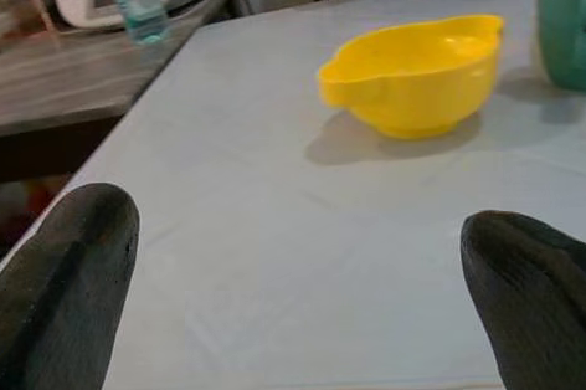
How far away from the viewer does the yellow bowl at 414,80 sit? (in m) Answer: roughly 0.290 metres
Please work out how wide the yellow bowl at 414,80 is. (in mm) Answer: roughly 107 millimetres
